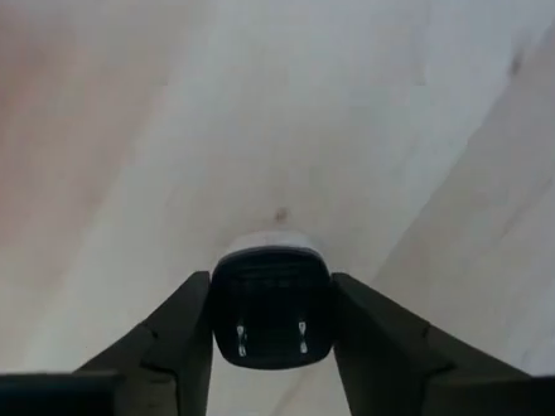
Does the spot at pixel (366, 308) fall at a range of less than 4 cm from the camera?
No
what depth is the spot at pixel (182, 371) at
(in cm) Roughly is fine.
I'd estimate 6 cm.
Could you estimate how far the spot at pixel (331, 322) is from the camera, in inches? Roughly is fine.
Roughly 4 in.
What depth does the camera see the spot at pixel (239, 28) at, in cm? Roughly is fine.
Close to 12 cm.
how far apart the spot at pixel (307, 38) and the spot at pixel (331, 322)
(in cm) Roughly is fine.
About 8 cm, straight-line.
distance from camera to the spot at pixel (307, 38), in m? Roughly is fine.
About 0.12 m from the camera.
